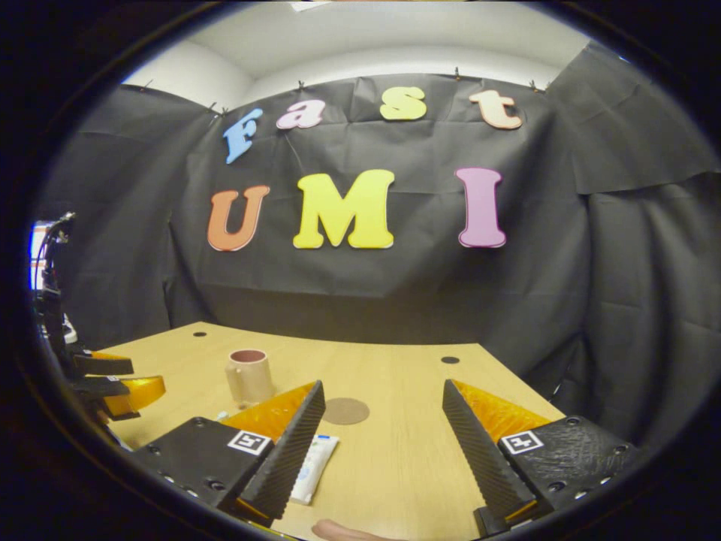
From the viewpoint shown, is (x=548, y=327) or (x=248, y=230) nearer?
(x=548, y=327)

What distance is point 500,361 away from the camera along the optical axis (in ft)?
2.086

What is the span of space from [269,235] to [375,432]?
78.4cm

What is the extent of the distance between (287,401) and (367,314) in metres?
0.645

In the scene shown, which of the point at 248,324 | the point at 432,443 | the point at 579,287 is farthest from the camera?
the point at 248,324

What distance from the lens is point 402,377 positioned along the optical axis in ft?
1.614

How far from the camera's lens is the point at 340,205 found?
818mm

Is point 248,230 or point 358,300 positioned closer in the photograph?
point 358,300

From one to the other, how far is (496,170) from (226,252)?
41.81 inches

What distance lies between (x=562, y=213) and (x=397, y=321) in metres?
0.699

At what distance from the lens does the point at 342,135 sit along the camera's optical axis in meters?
0.869

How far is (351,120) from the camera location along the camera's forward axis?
34.45 inches

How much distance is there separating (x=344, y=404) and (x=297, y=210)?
28.78 inches

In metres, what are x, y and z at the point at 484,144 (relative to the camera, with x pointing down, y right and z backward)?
(-0.532, 0.437, -0.680)

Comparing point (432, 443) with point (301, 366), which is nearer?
point (432, 443)

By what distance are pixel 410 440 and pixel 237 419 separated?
1.006ft

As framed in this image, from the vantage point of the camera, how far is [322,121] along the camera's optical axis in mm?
899

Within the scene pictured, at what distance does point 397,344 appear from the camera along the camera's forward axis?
739 mm

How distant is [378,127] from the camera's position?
83.3cm

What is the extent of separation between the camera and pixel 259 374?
14.42 inches

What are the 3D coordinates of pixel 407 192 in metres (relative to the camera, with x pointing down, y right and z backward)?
(-0.299, 0.153, -0.763)

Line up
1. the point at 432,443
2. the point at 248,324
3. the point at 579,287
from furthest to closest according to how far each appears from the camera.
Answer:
1. the point at 248,324
2. the point at 579,287
3. the point at 432,443

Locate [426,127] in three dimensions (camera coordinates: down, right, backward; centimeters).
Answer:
(-65.3, 24.1, -77.5)
